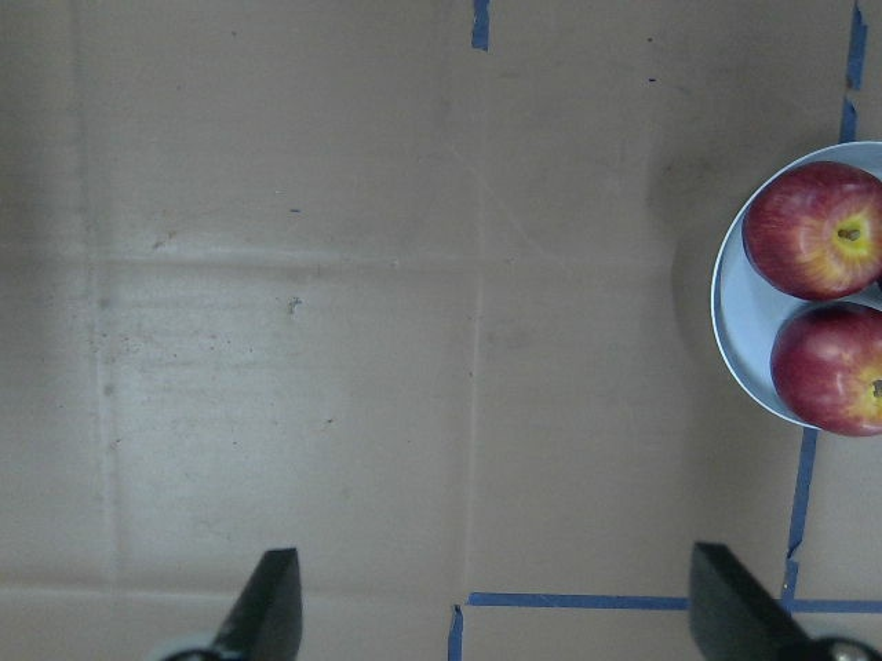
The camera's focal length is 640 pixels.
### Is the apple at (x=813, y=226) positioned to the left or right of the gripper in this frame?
right

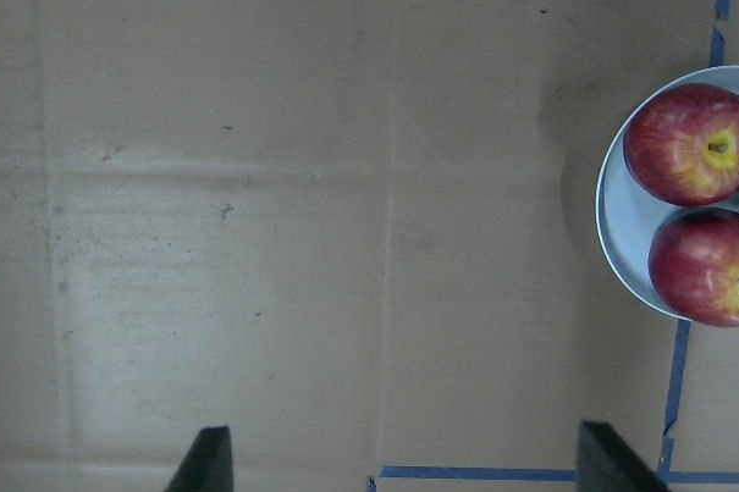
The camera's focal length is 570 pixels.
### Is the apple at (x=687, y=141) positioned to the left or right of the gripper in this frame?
right

